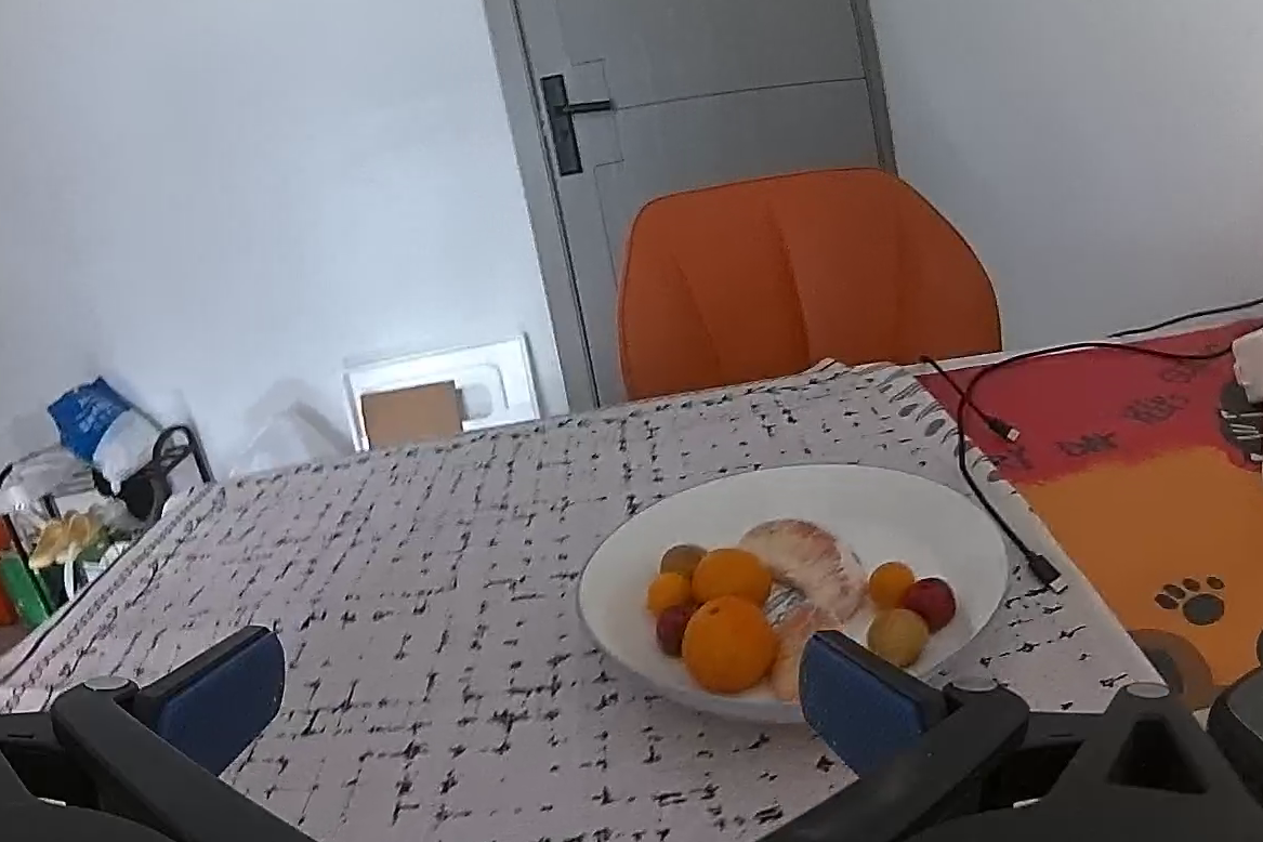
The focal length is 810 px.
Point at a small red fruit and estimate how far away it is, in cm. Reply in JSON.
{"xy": [932, 597], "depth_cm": 32.7}
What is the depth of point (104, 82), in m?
1.74
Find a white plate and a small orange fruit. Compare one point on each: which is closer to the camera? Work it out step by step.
White plate: pixel (883, 514), depth ≈ 40.5 cm
Small orange fruit: pixel (727, 642), depth ≈ 32.4 cm
Depths: 32.4 < 40.5
Answer: small orange fruit
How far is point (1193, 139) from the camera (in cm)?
67.3
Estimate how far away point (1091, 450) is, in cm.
46.3
